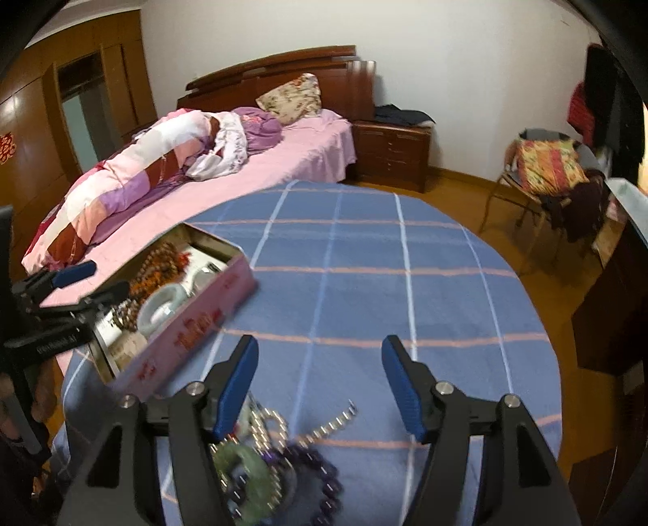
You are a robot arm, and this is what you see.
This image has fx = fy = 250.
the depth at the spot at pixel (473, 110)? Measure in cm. Roughly 127.5 cm from the viewpoint.
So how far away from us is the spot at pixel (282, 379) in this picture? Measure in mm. Approximately 197 mm.
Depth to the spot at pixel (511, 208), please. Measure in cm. The depth is 141.1 cm.
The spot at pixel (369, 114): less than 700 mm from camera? no
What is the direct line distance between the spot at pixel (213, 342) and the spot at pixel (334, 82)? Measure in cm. It comes to 186.5 cm.
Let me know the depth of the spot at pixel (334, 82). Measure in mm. 1373 mm, roughly.
